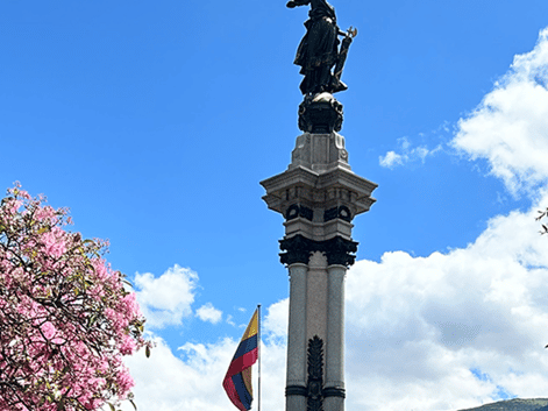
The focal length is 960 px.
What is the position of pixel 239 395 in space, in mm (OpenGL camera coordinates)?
(-1127, -6122, -30809)

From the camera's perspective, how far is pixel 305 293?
16.6m

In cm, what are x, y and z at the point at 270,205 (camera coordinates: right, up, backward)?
(-6, 0, -1741)

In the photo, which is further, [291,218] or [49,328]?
[291,218]

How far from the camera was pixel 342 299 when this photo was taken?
54.2 ft

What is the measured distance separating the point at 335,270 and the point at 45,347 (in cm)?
926

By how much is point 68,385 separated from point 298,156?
9.88 meters

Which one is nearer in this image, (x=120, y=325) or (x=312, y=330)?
(x=120, y=325)

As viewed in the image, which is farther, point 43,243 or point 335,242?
point 335,242

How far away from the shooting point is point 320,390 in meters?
16.1

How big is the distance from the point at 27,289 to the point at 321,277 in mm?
9626

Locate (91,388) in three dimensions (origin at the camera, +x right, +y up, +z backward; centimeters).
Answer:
(-157, -157, -816)

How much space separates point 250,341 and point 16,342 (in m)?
23.1

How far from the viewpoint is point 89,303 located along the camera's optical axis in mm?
8028

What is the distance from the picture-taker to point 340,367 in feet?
53.0

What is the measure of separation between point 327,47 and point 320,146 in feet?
6.42

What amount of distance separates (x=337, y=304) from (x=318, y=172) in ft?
7.76

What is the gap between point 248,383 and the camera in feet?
101

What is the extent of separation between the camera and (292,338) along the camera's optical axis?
1637cm

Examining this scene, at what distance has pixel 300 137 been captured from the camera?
17583 millimetres

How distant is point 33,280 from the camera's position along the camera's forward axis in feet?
25.2
